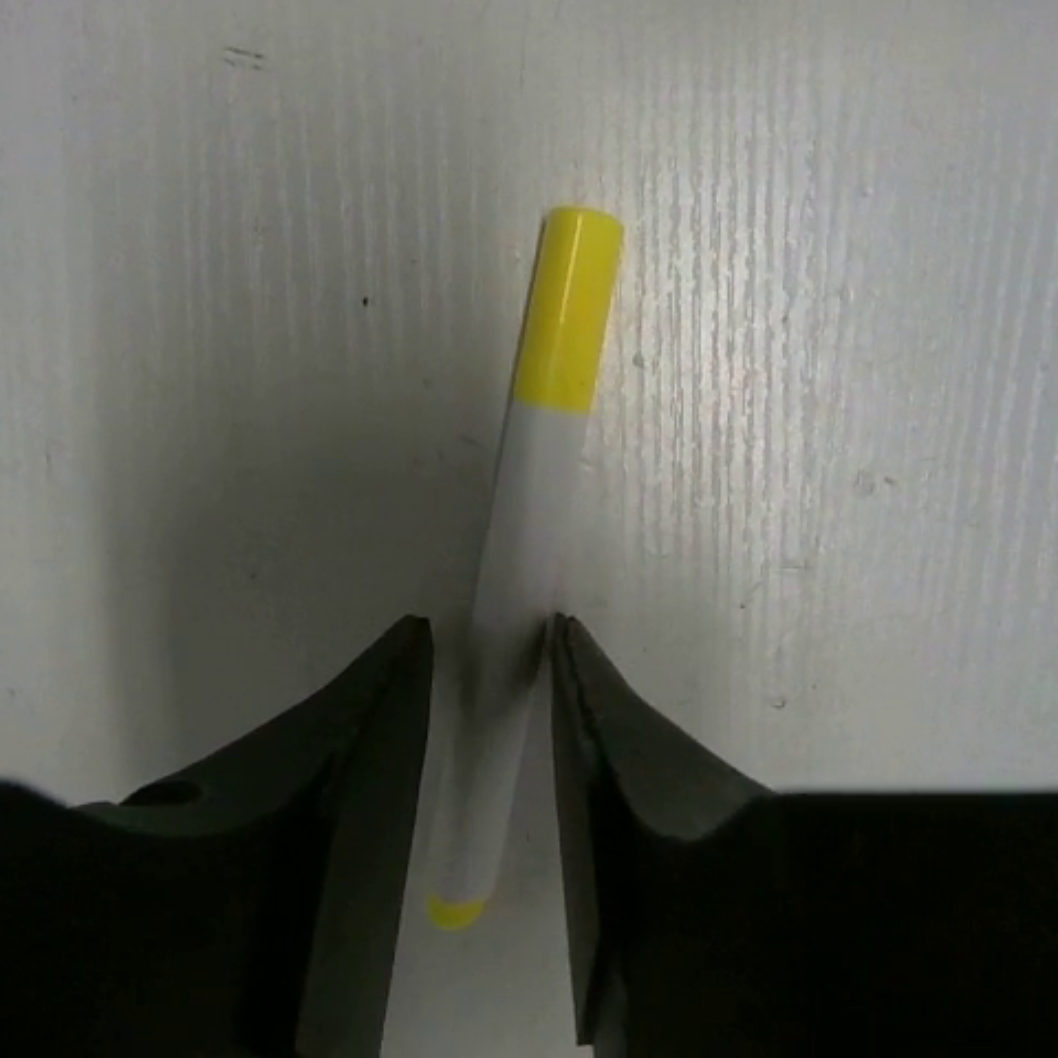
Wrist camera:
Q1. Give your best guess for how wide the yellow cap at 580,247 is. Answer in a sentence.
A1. Side to side, the width of the yellow cap at 580,247 is about 12 millimeters.

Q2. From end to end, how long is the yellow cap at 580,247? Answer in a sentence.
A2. Physically, the yellow cap at 580,247 is about 31 millimeters in length.

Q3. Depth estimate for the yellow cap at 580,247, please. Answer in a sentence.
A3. As far as I can tell, the yellow cap at 580,247 is 137 millimeters from the camera.

